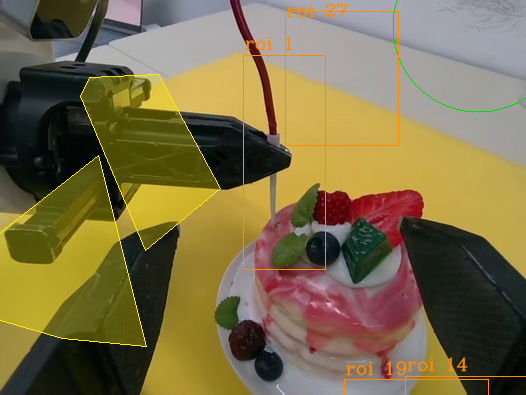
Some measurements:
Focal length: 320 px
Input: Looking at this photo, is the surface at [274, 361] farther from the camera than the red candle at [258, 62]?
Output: Yep.
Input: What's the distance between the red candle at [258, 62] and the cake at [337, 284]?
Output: 98 mm.
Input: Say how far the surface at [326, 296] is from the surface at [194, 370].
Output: 91 mm.
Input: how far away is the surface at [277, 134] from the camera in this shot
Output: 137 mm.
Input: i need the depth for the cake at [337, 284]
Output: 136 mm.
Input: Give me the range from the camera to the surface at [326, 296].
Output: 134 mm.
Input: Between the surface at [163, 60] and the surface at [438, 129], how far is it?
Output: 429 mm.
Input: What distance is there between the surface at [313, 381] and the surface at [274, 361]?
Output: 21 mm.
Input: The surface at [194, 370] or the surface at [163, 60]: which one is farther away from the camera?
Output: The surface at [163, 60].
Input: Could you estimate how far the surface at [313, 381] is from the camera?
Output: 154 mm.
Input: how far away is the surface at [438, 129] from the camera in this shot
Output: 394 mm.
